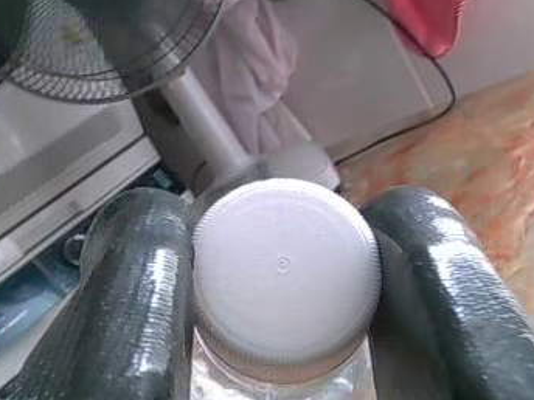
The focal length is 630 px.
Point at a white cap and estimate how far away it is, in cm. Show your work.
Position in the image: (284, 251)
Endpoints: (287, 180), (287, 380)
Span in the image = 380 - 180 = 200 px
Actual span ≈ 2.8 cm
Distance from the camera = focal length * actual span / span in the image = 630 * 2.8 / 200 = 8.8 cm
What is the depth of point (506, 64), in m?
0.848
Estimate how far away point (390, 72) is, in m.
0.921
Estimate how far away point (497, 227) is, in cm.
47.7
